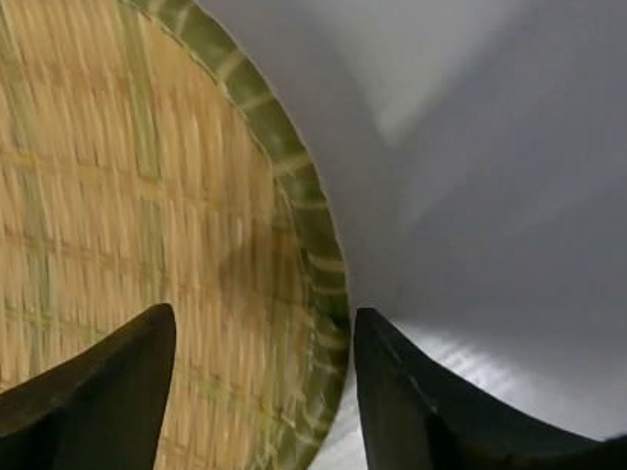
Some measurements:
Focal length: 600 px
Question: Need the farther of the spot at (208,378) and the spot at (412,176) from the camera.
Answer: The spot at (208,378)

Question: Need the farther of the spot at (567,244) and the spot at (91,58) from the camera.
Answer: The spot at (91,58)

Question: Let me know the depth of the spot at (131,64). Give it in inches.
Answer: Approximately 5.7 inches

Question: What distance separates the spot at (176,67) from the camera, in inches?
Answer: Approximately 5.5 inches

